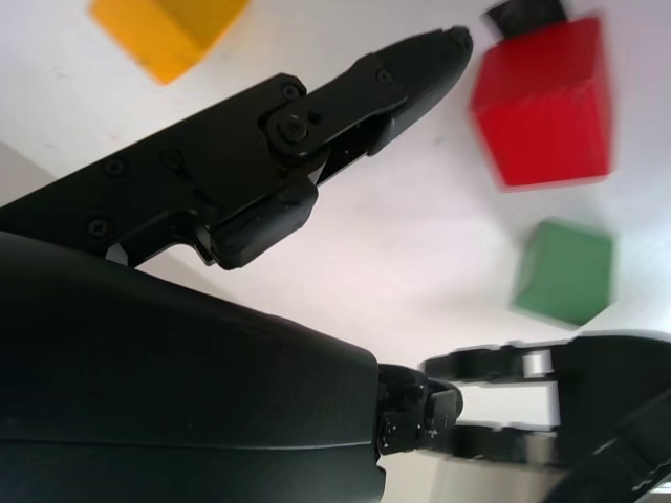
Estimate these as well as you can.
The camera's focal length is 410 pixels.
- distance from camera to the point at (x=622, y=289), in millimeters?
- 304 millimeters
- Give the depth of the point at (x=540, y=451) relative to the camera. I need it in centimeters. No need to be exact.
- 26 centimeters
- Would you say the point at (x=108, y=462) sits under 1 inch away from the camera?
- no
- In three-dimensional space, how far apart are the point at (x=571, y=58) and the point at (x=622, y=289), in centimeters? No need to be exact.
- 22 centimeters
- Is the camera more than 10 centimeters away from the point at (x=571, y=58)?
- yes
